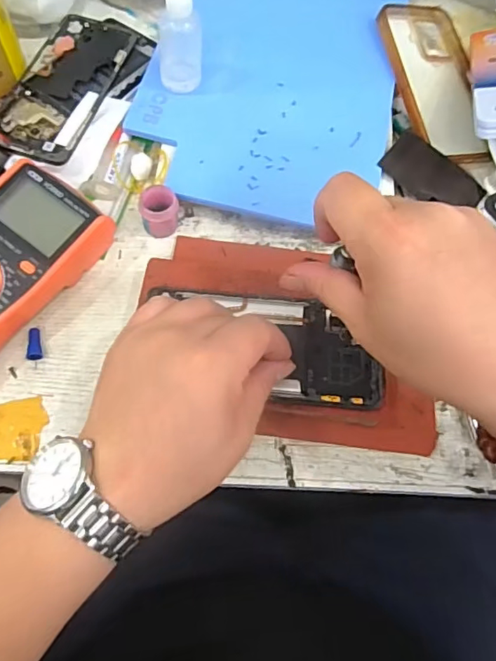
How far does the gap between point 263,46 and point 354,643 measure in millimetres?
517

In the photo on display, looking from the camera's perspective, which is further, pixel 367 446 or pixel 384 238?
pixel 367 446

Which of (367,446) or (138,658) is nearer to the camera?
(367,446)

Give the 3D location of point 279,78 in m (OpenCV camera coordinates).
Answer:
(0.028, -0.229, 0.458)

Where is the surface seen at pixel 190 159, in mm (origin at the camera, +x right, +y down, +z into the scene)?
(-48, -142, 423)

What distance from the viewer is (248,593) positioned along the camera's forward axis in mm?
490

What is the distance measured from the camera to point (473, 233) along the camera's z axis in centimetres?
24.4

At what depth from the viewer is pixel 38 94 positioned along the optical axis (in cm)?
44.1

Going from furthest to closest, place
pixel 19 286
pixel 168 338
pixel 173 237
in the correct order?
1. pixel 173 237
2. pixel 19 286
3. pixel 168 338

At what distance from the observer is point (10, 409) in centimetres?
37.3

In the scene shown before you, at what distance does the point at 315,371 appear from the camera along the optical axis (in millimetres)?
353

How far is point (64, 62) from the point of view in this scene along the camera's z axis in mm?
452

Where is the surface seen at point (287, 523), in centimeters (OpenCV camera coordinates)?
(3.7, 17.6, 50.7)

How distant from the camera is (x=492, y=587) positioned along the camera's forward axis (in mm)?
511

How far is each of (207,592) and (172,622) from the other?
0.123 ft

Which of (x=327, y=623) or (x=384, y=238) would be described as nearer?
(x=384, y=238)

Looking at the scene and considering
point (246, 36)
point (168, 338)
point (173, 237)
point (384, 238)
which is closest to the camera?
point (384, 238)

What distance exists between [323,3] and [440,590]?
0.552m

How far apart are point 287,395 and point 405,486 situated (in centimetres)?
10.6

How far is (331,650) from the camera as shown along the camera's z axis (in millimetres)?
451

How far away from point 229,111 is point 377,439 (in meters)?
0.295

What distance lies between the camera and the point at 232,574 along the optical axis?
500 mm

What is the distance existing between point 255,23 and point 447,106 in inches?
7.74
